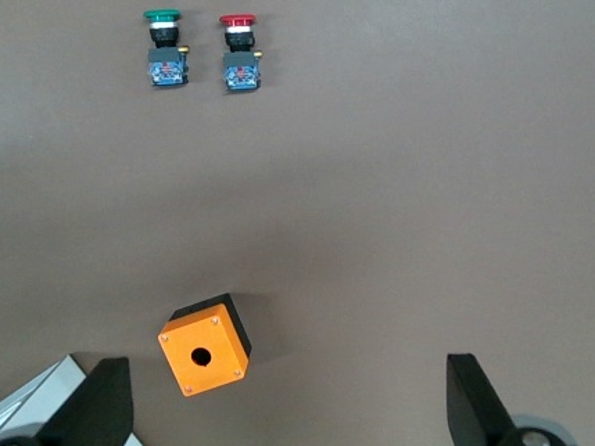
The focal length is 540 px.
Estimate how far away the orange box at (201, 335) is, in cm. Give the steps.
Physical span ≈ 9.4 cm
Endpoints: (191, 306), (220, 385)
Span in pixels = √((220 − 191)² + (385 − 306)²) = 84 px
Distance from the camera = focal length × physical span ÷ span in pixels = 540 × 9.4 ÷ 84 = 60.4 cm
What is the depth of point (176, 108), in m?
0.598
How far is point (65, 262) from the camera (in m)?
0.630
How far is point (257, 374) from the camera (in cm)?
65.3
